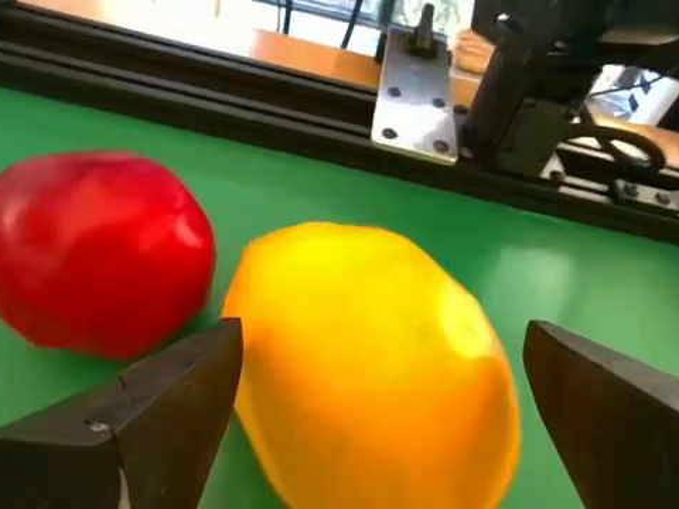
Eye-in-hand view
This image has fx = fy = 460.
which way should the red fruit at x=95, y=253 move sideways to be horizontally centered in the image? one word please. Answer: Right.
For the red fruit at x=95, y=253 to end up at the yellow oval toy lemon, does it shift right or left? Answer: Right.
Is a 0.06 m forward movement of the gripper going to overshoot the red fruit at x=95, y=253 with the fingertips? Answer: Yes.
To get the red fruit at x=95, y=253 onto the yellow oval toy lemon, is the required image direction down or up? Answer: Down.
